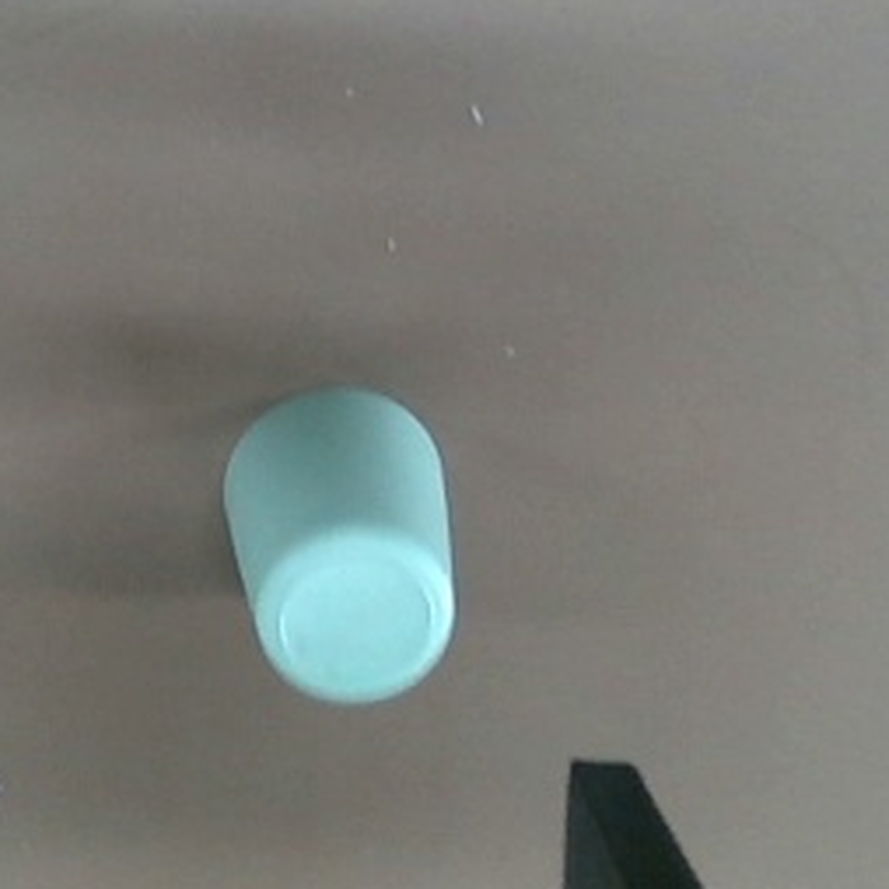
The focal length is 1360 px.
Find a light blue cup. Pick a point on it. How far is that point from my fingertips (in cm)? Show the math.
Where the fingertips would meet: pixel (182, 792), depth: about 16.4 cm
Light blue cup: pixel (337, 495), depth: about 39.2 cm
Forward = object depth - fingertip depth = 39.2 - 16.4 = 22.8 cm
Right of the fingertips: about 3.0 cm
Down from the fingertips: about -0.3 cm
Straight-line distance = sqrt(forward^2 + right^2 + down^2) = sqrt(22.8^2 + 3.0^2 + (-0.3)^2) = 23.0 cm
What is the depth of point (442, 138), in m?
0.426
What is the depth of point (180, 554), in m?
0.468
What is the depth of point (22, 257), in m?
0.433
